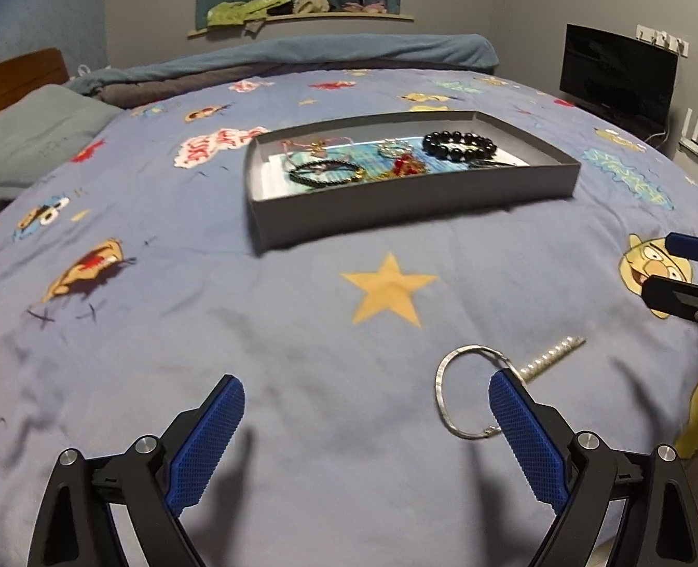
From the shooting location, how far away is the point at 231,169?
32.9 centimetres

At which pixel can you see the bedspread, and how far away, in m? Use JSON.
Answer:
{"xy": [315, 351], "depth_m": 0.155}

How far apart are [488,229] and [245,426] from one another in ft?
0.654

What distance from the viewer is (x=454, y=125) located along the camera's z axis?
1.219 feet

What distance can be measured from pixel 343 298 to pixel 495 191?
151 millimetres

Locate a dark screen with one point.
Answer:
(616, 75)

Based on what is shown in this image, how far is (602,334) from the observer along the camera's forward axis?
0.497 ft

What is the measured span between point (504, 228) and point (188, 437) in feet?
0.750

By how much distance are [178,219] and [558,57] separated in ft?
7.001

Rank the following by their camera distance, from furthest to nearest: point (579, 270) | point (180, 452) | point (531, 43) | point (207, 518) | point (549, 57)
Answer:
point (531, 43) → point (549, 57) → point (579, 270) → point (207, 518) → point (180, 452)

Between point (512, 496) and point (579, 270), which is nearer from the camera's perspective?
point (512, 496)

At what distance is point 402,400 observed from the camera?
0.460ft

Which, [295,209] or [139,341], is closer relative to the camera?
[139,341]

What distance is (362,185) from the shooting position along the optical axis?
0.196 meters

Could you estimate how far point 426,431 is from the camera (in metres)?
0.130

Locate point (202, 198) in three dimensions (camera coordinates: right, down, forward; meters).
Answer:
(-0.145, -0.084, 0.284)

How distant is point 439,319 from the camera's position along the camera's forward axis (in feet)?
0.546

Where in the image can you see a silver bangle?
(448, 391)

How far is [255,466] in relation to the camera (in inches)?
4.65

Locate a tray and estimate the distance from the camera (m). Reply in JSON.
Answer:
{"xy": [410, 208], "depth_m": 0.216}

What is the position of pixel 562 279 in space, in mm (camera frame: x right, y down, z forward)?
(141, -3, 178)
